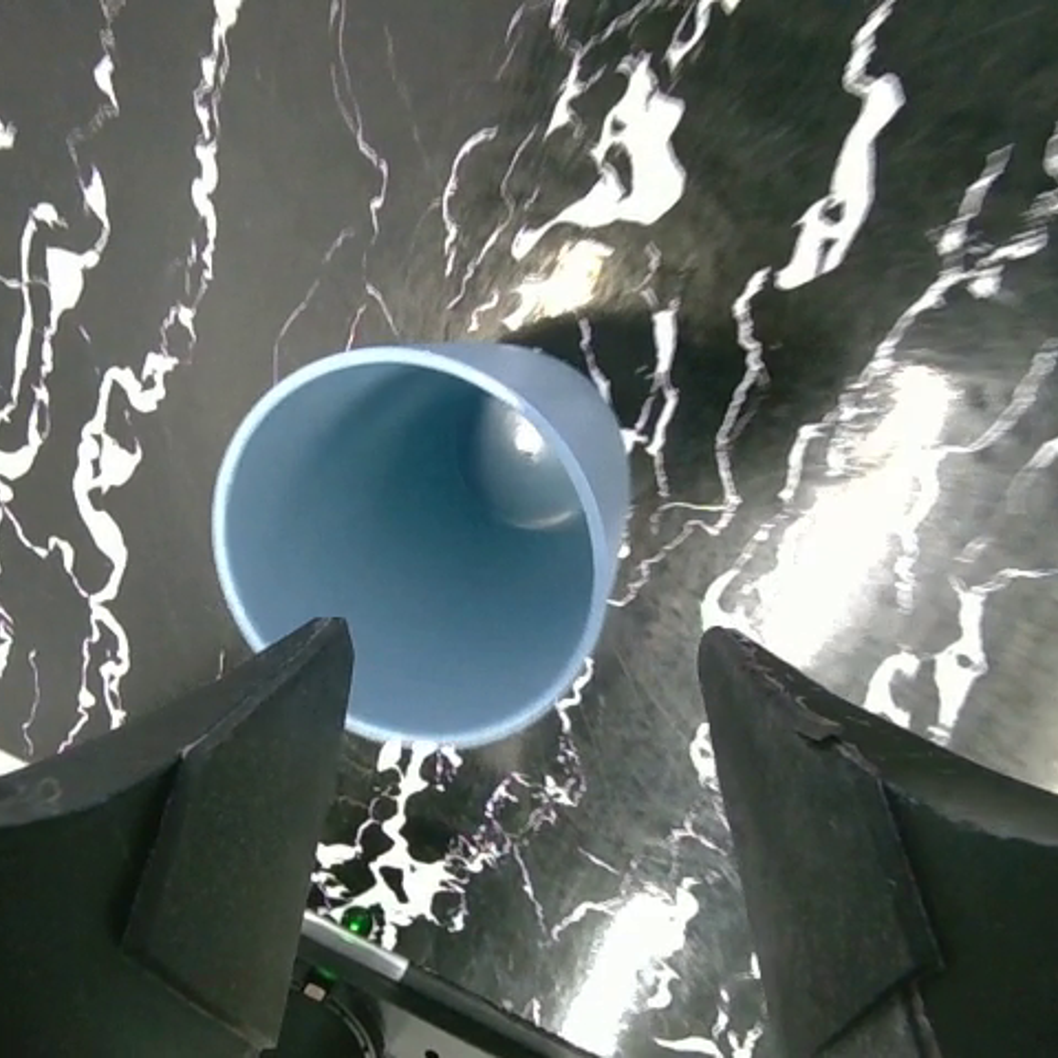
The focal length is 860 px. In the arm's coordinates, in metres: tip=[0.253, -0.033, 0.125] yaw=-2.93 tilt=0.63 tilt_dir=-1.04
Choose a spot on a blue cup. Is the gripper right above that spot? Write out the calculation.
Blue cup: pixel (424, 494)
Spot straight below the gripper: (615, 501)
Error right in the image ≈ -0.050 m
Error up in the image ≈ 0.005 m
Image right, in the arm's axes = (cos(yaw), sin(yaw)) = (cos(-2.93), sin(-2.93)) = (-0.978, -0.210)
Image up, in the arm's axes = (-sin(yaw), cos(yaw)) = (0.210, -0.978)
Move = error right × image right + error up × image up = -0.050 × (-0.978, -0.210) + 0.005 × (0.210, -0.978) = (0.050, 0.006) m
New position = tip + move = (0.253, -0.033) + (0.050, 0.006) = (0.303, -0.027) m
Length of the move = √(0.050² + 0.006²) = 0.050 m
Lined up (within 0.02 m)? 0.050 ≥ 0.02, so no
